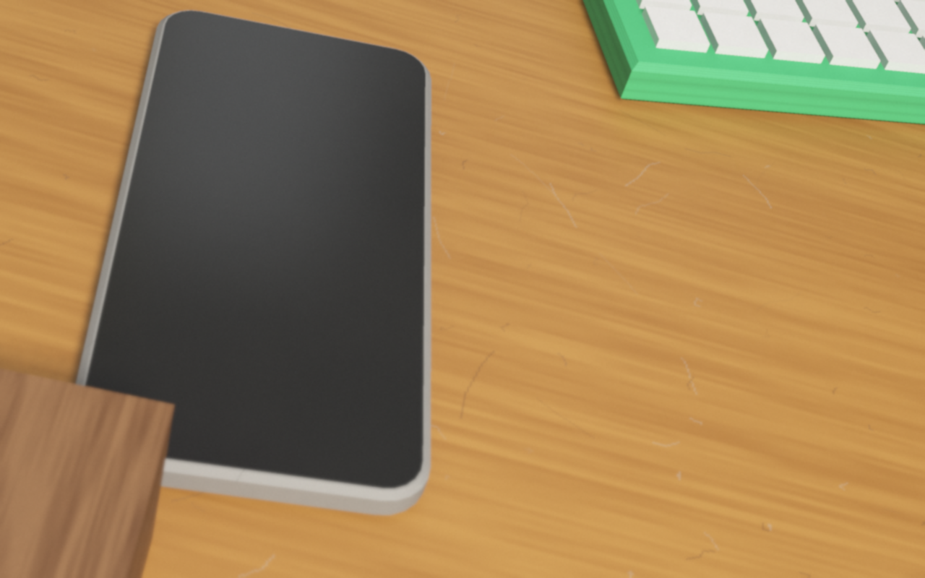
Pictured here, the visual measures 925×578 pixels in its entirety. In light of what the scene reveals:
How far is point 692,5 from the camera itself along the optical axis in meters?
0.444

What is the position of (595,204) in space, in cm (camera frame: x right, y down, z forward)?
(3.5, -2.2, 38.9)

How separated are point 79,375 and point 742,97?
0.723 feet

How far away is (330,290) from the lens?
331 mm

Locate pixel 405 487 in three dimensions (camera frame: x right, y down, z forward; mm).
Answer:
(-12, 40, 298)

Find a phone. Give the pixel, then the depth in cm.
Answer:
(276, 265), 33.3 cm

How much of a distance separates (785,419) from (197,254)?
0.144 metres

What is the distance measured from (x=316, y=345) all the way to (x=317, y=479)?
3.6 centimetres

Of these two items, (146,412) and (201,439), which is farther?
(201,439)

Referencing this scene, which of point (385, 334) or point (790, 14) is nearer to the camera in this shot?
point (385, 334)

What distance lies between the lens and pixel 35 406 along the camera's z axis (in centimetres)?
24.9

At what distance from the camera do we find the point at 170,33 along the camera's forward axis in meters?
0.382

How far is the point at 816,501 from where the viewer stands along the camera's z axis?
33.4 centimetres

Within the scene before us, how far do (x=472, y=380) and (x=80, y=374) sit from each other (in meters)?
0.088

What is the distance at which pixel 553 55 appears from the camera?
0.432 meters

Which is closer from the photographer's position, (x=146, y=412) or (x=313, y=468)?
(x=146, y=412)

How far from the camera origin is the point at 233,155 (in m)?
0.355

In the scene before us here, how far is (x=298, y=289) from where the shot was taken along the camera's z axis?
0.329 metres
